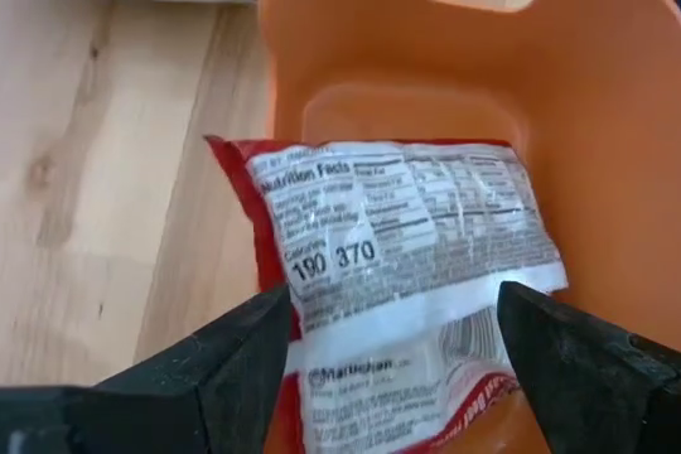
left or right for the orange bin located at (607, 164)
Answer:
Right for the orange bin located at (607, 164).
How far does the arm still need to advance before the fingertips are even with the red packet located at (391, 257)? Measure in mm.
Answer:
The red packet located at (391, 257) is 17 mm ahead.
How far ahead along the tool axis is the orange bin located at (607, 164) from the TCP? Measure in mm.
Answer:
54 mm.
